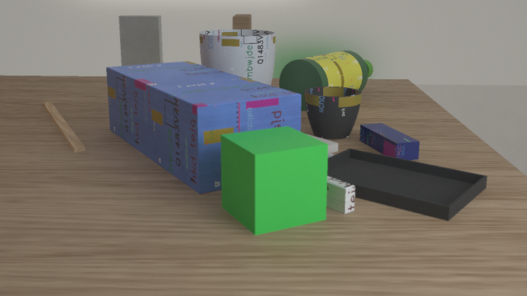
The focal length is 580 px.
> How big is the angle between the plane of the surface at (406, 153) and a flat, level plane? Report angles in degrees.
90
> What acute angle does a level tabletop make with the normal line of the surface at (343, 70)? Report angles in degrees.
28
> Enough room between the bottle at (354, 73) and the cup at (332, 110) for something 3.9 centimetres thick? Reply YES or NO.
YES
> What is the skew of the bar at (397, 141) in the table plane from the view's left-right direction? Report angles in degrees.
73
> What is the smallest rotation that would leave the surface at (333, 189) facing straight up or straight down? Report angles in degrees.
89
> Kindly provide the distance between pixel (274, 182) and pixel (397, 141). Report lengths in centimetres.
21.0
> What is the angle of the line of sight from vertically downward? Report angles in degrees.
74
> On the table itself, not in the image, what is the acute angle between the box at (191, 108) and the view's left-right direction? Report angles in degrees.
59
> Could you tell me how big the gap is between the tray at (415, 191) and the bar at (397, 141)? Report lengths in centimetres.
2.1
